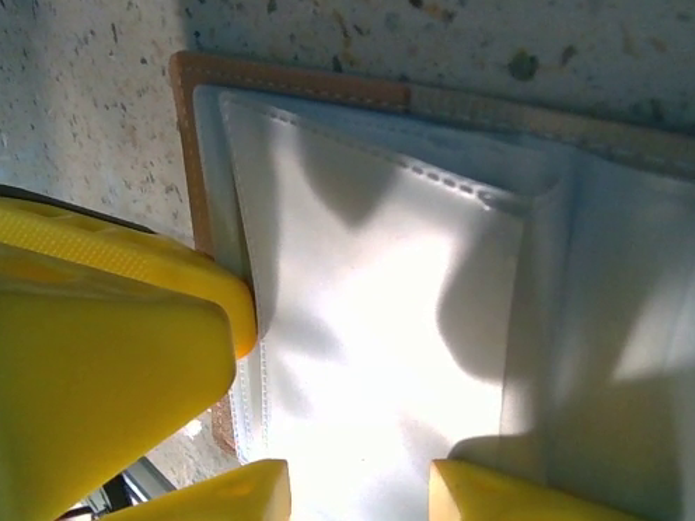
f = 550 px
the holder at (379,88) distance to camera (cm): 8.0
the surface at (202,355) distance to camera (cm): 8.6
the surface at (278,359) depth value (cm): 11.8
